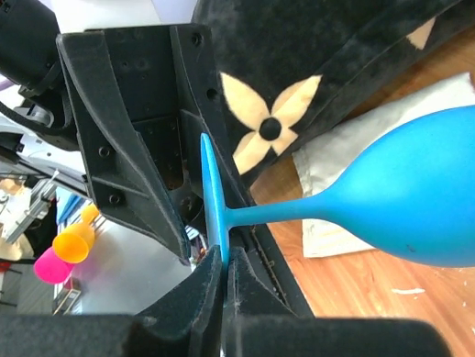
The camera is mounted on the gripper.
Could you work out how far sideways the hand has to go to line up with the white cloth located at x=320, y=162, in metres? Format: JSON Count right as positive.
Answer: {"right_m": 0.116}
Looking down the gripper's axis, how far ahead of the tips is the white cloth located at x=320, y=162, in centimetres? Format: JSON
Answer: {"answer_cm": 29.5}
